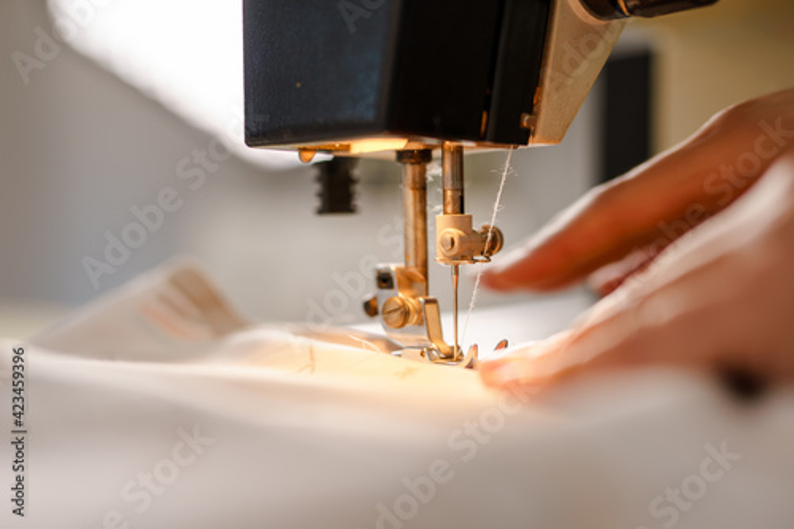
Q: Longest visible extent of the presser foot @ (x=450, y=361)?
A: 3.0 centimetres
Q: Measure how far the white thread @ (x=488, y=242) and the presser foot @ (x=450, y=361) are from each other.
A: 3.5 centimetres
